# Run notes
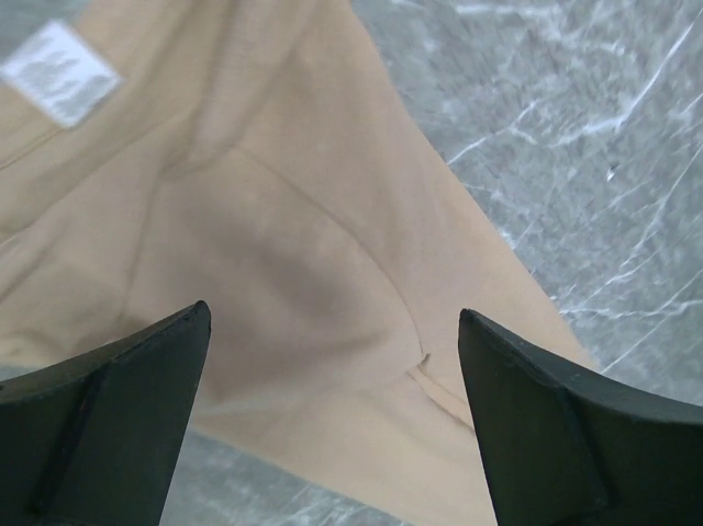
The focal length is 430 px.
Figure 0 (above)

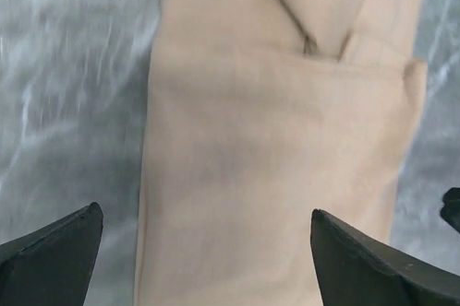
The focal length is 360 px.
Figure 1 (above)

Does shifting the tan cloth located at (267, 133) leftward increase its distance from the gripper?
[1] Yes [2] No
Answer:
[2]
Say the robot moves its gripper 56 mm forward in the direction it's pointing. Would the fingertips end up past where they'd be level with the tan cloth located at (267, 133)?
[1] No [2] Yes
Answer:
[1]
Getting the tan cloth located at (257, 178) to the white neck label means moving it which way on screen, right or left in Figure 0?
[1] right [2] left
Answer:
[2]
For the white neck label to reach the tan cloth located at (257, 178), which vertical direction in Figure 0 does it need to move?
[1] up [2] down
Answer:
[2]
